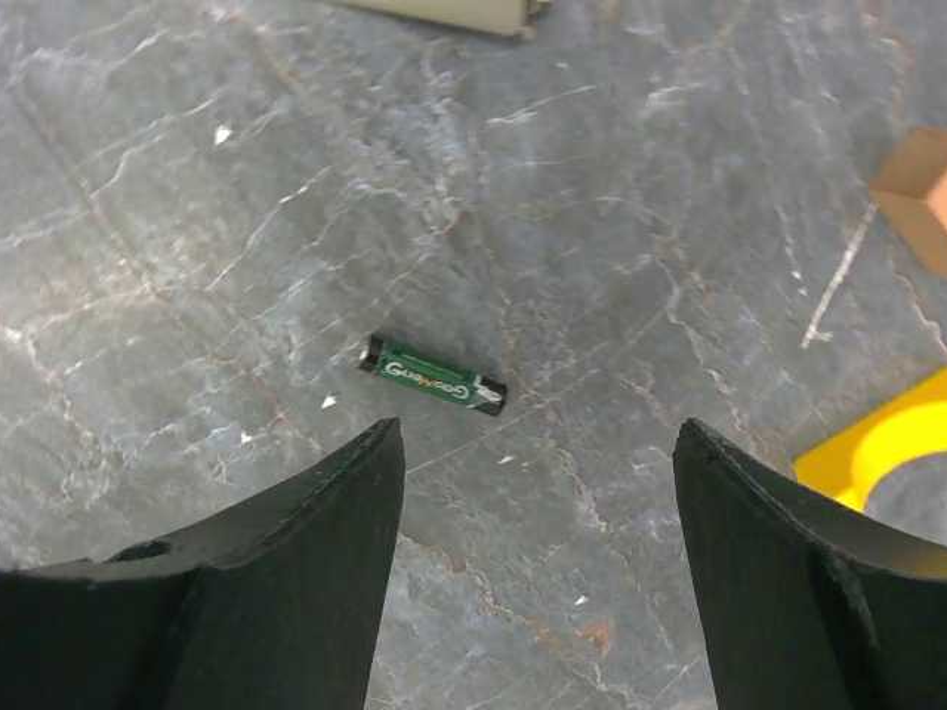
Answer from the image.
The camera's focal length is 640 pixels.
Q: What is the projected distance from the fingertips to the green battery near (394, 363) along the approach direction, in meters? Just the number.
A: 0.026
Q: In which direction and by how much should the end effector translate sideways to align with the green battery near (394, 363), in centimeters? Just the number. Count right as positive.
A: -3.9
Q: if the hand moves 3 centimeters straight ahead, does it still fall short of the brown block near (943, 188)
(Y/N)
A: Y
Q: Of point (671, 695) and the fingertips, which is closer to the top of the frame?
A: the fingertips
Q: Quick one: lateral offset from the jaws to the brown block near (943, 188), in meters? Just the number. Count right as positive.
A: +0.116
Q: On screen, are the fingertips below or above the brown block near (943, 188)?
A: below
